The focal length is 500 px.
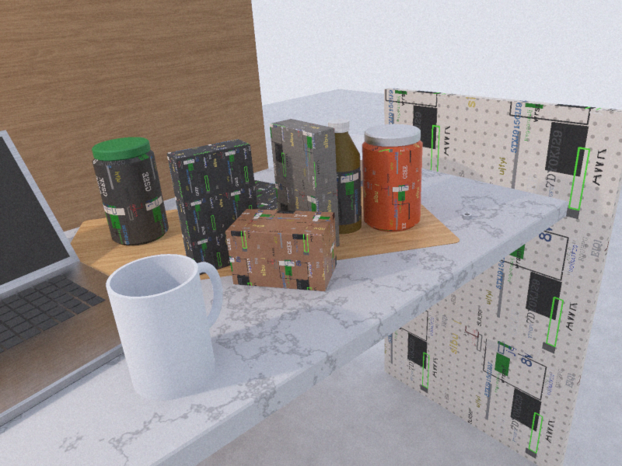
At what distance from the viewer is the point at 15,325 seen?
55.3 cm

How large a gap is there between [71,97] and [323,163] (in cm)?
68.0

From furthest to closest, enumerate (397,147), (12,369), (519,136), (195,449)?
(519,136) > (397,147) > (12,369) > (195,449)

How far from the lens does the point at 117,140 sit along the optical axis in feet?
2.435

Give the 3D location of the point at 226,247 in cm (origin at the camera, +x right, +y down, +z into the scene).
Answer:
(-11.2, 1.9, 66.3)

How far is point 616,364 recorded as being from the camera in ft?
5.255

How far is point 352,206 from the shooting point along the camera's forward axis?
730 millimetres

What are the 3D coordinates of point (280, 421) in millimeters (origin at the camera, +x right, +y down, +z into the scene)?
(-91, 557, 1473)

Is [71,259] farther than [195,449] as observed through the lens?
Yes

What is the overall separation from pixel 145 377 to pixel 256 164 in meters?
1.020

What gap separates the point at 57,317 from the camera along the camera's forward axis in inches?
22.13

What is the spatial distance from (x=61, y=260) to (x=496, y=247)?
59.2cm

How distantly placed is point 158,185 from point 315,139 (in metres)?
0.271

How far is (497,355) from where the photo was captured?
1.264m

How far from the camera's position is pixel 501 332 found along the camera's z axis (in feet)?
4.040

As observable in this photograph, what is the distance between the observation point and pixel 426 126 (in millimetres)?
1202

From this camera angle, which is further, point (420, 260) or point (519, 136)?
point (519, 136)
